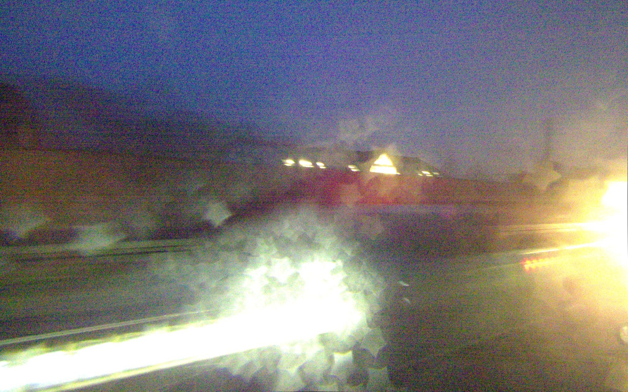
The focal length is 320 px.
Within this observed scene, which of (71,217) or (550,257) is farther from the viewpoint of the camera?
(71,217)

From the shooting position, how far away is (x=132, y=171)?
5.74 meters

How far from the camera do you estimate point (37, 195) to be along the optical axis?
5.07 meters

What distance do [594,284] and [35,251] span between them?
7.27 m

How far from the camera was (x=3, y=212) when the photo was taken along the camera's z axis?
4903 millimetres

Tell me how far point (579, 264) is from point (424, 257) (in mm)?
2408

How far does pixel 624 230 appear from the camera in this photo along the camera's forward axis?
1550 cm

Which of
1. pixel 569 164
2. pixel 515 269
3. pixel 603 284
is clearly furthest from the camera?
pixel 569 164

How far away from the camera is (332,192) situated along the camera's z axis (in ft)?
25.6

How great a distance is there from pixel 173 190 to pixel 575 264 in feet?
20.6

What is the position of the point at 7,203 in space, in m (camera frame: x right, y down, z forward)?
(-4.70, 0.08, 4.91)

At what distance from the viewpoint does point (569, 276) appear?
3690 mm

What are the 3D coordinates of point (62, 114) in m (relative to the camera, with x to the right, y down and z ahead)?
(-4.02, -1.28, 5.10)

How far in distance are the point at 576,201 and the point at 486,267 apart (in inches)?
549

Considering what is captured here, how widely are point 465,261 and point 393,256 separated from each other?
2.12ft

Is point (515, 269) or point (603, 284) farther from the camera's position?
point (603, 284)

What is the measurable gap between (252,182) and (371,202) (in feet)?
10.9

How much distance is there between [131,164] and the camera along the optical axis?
572 cm

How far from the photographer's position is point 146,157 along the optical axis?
5.83 metres

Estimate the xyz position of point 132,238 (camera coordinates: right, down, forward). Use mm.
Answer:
(-3284, 699, 5760)

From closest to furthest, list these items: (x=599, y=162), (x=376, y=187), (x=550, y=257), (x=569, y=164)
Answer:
(x=550, y=257) < (x=376, y=187) < (x=569, y=164) < (x=599, y=162)

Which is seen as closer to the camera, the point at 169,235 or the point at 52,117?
the point at 52,117

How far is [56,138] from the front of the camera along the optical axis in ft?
17.0
